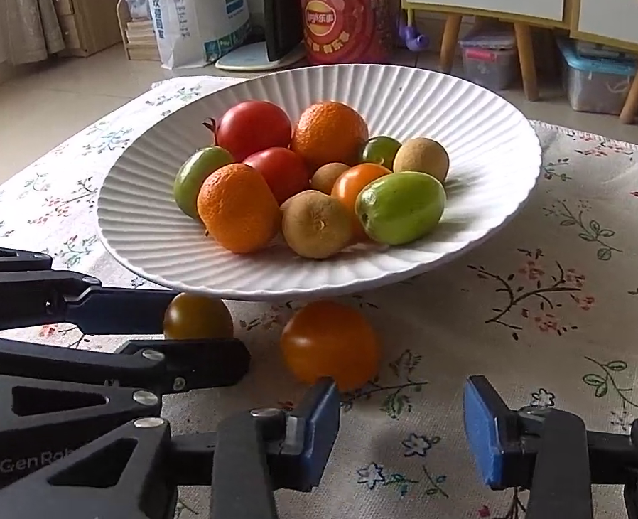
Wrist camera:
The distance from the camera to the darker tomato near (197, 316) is 187 mm.
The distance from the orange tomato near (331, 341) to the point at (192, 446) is 81 mm.
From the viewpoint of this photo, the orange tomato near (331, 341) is 168 mm away.
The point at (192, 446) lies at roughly 92 mm from the camera.
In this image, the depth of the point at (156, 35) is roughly 1503 mm.
